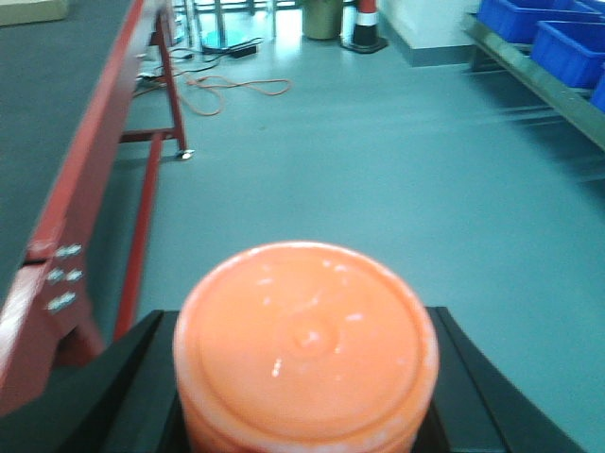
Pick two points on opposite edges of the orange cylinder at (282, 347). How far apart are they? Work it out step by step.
Actual size ≈ 5.0 cm
Edge pixels: (173, 347), (438, 347)
Apparent size = 438 − 173 = 265 px
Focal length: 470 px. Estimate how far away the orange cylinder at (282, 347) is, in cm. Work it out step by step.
Distance = focal length × actual size ÷ apparent size = 470 × 5.0 ÷ 265 = 8.9 cm
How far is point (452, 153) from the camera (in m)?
2.080
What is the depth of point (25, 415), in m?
0.075
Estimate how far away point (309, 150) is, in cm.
210.7
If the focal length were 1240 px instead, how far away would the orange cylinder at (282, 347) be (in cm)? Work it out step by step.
Distance = focal length × actual size ÷ apparent size = 1240 × 5.0 ÷ 265 = 23.4 cm
